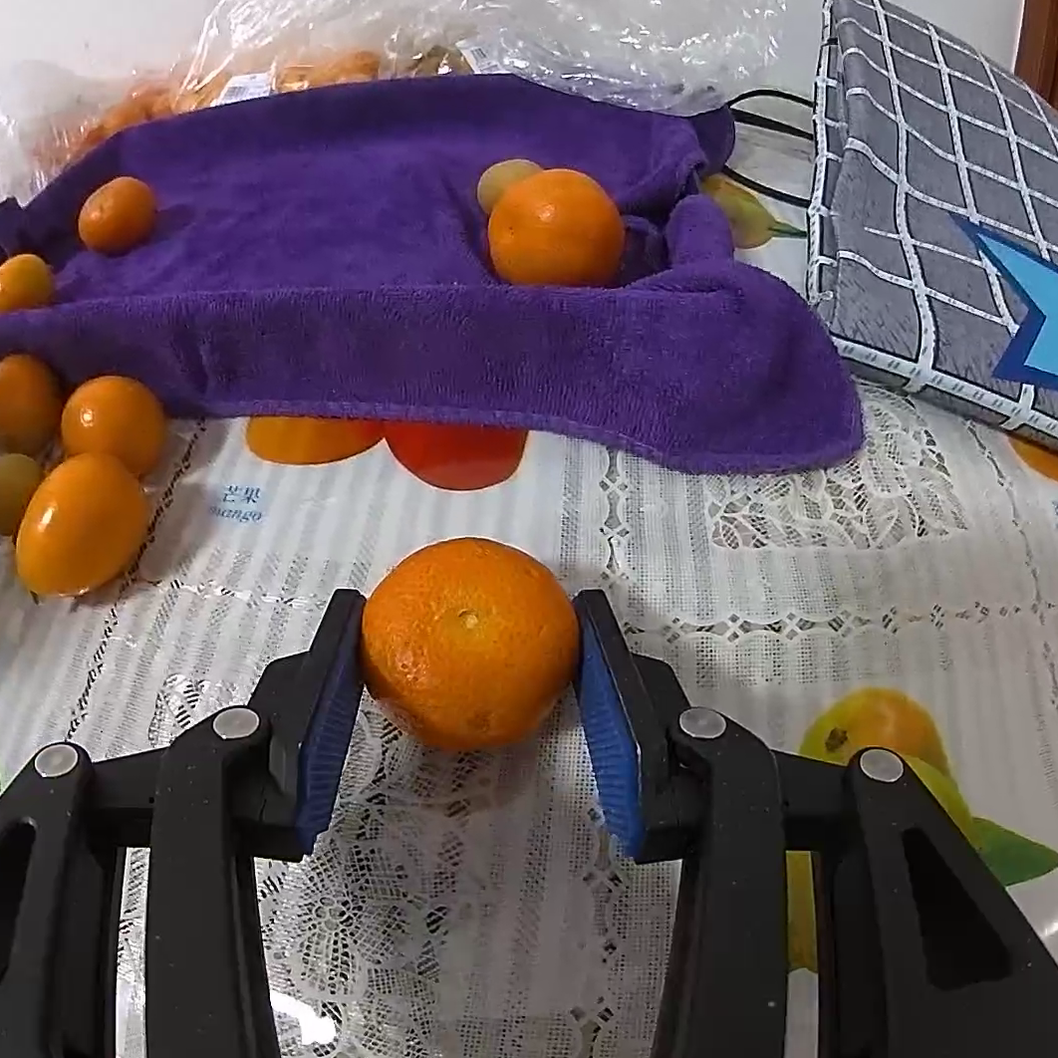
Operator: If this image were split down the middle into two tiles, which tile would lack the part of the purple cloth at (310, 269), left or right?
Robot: right
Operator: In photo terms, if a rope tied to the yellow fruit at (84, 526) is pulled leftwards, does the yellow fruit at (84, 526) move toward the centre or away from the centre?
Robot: away from the centre
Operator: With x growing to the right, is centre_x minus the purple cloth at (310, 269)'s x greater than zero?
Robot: yes
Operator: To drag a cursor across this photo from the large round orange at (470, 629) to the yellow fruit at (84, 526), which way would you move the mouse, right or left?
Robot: left
